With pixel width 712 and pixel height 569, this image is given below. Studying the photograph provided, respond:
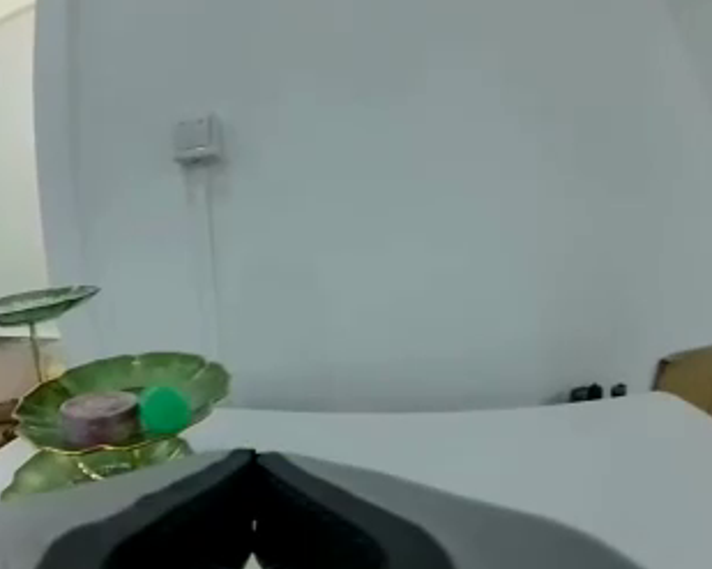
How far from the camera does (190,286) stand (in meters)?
0.619

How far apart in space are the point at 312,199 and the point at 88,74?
539 millimetres

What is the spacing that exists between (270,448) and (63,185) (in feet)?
2.108

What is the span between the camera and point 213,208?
0.601 meters

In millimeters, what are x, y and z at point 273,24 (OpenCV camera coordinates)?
(-127, -491, 553)

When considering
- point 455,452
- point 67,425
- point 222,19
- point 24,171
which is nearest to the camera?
point 67,425

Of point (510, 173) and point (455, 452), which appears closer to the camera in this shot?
point (455, 452)

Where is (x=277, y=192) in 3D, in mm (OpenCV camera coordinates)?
(-137, -169, 612)

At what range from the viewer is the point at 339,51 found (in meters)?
0.580

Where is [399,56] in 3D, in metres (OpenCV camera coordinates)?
(0.100, -0.415, 0.595)

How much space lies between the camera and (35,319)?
0.248 metres

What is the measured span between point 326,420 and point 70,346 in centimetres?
56.6

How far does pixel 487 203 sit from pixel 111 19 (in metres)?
0.838

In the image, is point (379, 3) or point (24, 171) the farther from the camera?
point (24, 171)

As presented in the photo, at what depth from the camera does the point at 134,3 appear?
49.3cm

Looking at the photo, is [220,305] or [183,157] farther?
[220,305]

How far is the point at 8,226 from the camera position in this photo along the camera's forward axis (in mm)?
795

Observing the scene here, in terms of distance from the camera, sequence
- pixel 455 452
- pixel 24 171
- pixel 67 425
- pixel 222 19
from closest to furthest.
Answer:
pixel 67 425, pixel 455 452, pixel 222 19, pixel 24 171

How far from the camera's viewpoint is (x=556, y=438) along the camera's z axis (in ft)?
1.632

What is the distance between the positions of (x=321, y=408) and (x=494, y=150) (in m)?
0.600

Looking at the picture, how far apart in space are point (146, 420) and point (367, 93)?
619mm

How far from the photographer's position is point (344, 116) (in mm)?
602

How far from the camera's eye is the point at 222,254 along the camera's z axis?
618 mm
